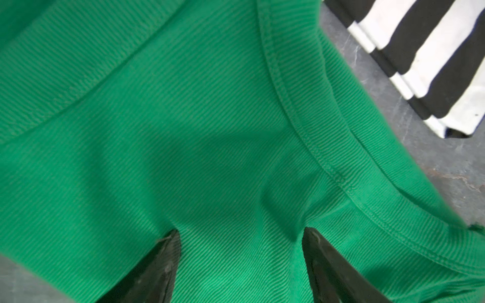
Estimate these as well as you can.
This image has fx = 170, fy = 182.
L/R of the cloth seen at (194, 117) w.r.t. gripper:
Left.
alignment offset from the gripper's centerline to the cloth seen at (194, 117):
0.9 inches left, then 2.5 inches up.
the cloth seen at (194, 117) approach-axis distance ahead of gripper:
0.8 inches.
